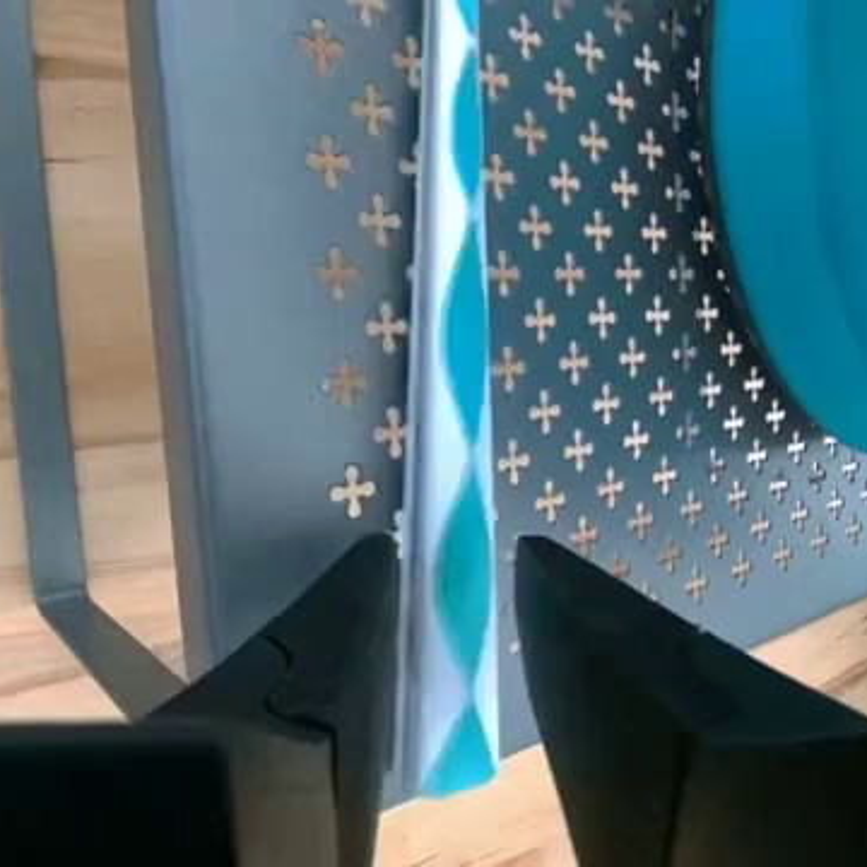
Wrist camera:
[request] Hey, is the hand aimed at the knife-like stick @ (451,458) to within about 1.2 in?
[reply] yes
